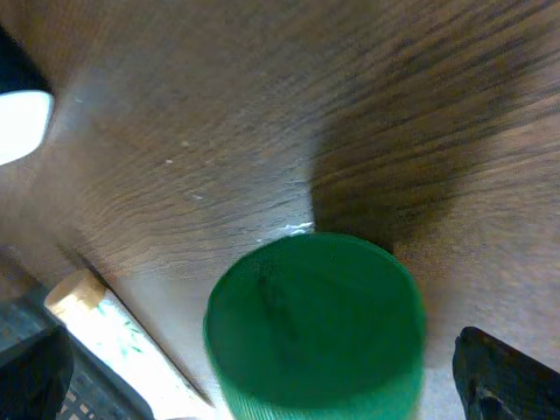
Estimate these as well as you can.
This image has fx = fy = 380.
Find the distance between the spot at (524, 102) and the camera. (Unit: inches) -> 3.2 inches
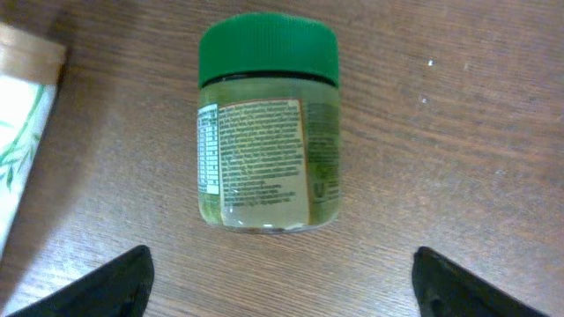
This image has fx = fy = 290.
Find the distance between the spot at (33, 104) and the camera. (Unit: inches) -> 6.6 inches
